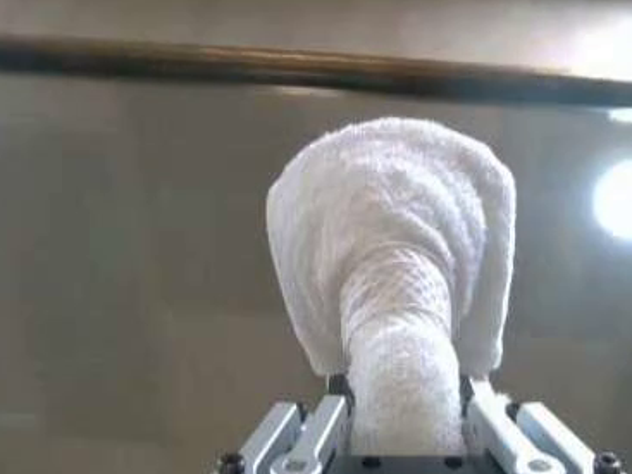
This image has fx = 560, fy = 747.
Q: Estimate depth: the spot at (159, 400).
A: 118.5 cm.
Q: Are the camera and the spot at (526, 224) more than 40 cm apart? True or false?
A: True.
Q: Can you tell how far the spot at (52, 142) is from the camera?
A: 95.3 cm.
Q: Camera distance of the spot at (190, 278)?
A: 104.2 cm.
Q: Checking: how far is the spot at (52, 142) from the spot at (159, 400)?
A: 44.7 cm.
Q: Along the viewing direction, how far away is the spot at (16, 237)?
A: 104.6 cm.
